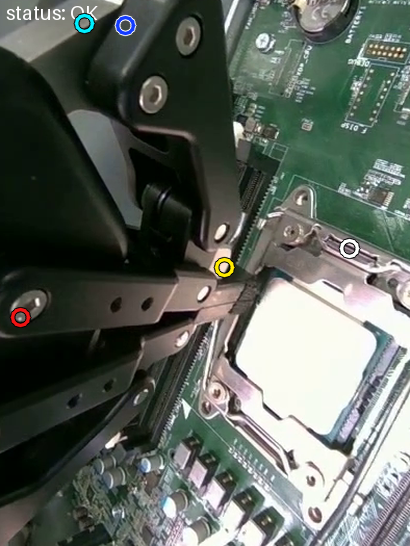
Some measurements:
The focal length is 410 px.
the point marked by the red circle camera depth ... 2.5 in
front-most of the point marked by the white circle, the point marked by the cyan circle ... the point marked by the cyan circle
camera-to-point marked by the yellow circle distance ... 5.3 in
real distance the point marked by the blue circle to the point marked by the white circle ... 3.7 in
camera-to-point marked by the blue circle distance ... 2.6 in
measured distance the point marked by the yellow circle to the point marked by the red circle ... 3.1 in
